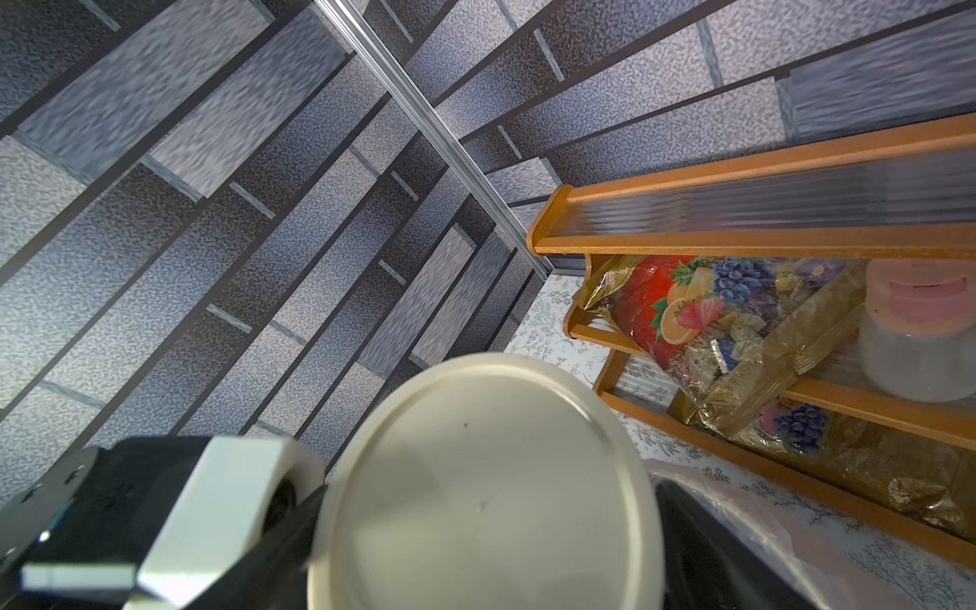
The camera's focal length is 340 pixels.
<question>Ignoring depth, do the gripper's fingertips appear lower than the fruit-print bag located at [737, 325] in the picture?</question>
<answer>Yes.</answer>
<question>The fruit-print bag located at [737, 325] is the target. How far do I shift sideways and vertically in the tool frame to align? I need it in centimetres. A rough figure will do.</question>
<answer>In gripper coordinates, pointing the fingers straight at the fruit-print bag located at [737, 325] calls for a shift of 23 cm to the right and 7 cm down.</answer>
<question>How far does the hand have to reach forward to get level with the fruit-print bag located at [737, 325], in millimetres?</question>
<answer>Moving straight along its axis, the tool tip reaches the level of the fruit-print bag located at [737, 325] after 222 mm.</answer>
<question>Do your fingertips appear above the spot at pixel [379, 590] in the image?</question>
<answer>Yes.</answer>
